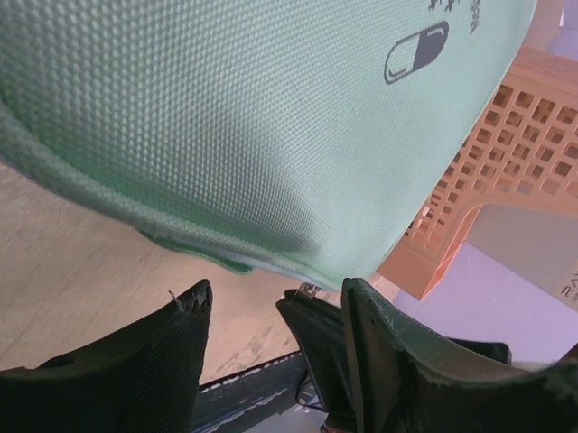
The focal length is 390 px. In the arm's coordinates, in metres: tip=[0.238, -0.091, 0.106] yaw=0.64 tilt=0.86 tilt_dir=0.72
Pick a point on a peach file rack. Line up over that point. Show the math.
Peach file rack: pixel (571, 151)
Going straight down, the gripper lands at: (271, 276)
Error right in the picture ≈ 0.348 m
Error up in the picture ≈ -0.091 m, after correcting for the viewing angle (in raw pixels, the point is above the landing spot)
Picture right, in the arm's axes = (cos(yaw), sin(yaw)) = (cos(0.64), sin(0.64)) = (0.802, 0.597)
Picture up, in the arm's axes = (-sin(yaw), cos(yaw)) = (-0.597, 0.802)
Move = error right * picture right + error up * picture up = 0.348 * (0.802, 0.597) + (-0.091) * (-0.597, 0.802) = (0.333, 0.135) m
New position = tip + move = (0.238, -0.091) + (0.333, 0.135) = (0.571, 0.044) m
Length of the move = sqrt(0.333^2 + 0.135^2) = 0.359 m
Already lined up (within 0.02 m)? 0.359 >= 0.02, so no
